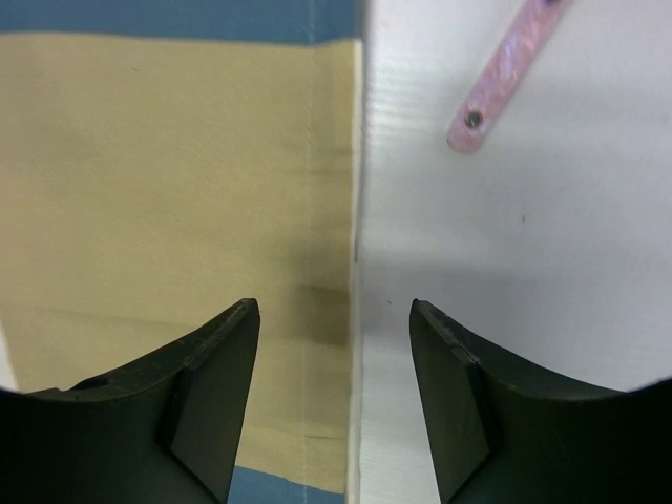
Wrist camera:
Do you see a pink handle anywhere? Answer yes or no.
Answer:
Yes.
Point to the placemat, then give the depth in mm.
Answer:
(159, 179), 180 mm
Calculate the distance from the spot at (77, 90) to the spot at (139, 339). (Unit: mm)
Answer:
116
